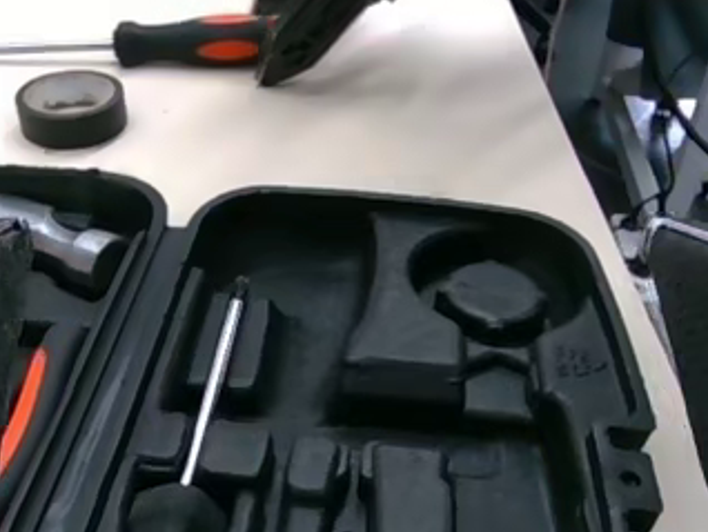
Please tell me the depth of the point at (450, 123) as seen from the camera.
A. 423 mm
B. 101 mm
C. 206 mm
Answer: A.
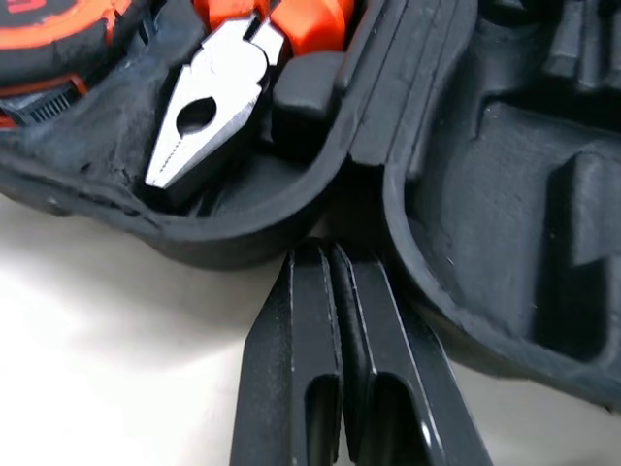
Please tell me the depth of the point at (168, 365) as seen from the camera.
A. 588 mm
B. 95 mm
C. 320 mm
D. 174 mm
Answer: B.
